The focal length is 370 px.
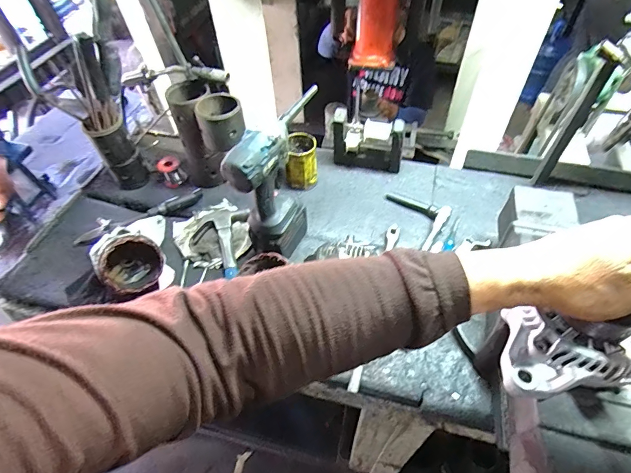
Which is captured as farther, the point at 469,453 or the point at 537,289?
the point at 469,453

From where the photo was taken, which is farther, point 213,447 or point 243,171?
point 213,447

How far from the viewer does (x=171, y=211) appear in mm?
827

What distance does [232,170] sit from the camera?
21.13 inches

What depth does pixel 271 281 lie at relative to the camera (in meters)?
0.292

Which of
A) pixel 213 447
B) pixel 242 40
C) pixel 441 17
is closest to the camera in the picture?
pixel 242 40

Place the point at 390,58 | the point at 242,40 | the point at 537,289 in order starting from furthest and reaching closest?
the point at 390,58
the point at 242,40
the point at 537,289

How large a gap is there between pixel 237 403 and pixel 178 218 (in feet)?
2.071

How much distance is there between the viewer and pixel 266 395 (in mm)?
294

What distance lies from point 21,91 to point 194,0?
0.944 metres

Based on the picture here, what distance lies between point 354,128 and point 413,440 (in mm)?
670

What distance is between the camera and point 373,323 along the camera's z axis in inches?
11.03

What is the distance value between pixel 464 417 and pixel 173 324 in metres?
0.514

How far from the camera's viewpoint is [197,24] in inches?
79.50

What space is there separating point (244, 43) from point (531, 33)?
64.0 cm

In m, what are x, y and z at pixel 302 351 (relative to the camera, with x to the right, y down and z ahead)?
(-0.009, 0.087, 0.278)

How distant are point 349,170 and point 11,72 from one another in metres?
1.480

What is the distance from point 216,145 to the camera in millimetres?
772

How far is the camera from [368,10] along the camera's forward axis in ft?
2.929

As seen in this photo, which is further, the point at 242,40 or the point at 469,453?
the point at 469,453

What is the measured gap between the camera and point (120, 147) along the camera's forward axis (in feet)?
2.597

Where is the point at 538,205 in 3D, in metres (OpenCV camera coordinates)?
(0.399, -0.056, 0.648)

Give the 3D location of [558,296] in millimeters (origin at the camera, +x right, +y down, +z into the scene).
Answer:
(176, 43, 263)
